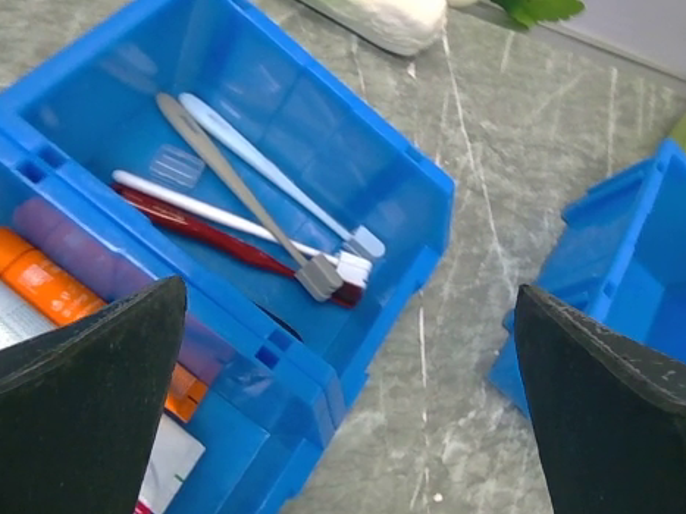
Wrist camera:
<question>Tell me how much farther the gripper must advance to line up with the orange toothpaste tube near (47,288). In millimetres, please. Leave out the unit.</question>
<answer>88</answer>
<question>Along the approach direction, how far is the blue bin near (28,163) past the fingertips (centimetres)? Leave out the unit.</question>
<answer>10.2</answer>
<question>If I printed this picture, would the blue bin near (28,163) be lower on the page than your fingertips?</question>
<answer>no</answer>
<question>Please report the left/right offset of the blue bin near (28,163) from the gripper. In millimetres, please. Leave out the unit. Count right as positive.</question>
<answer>-150</answer>
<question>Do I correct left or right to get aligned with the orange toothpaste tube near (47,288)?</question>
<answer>left</answer>
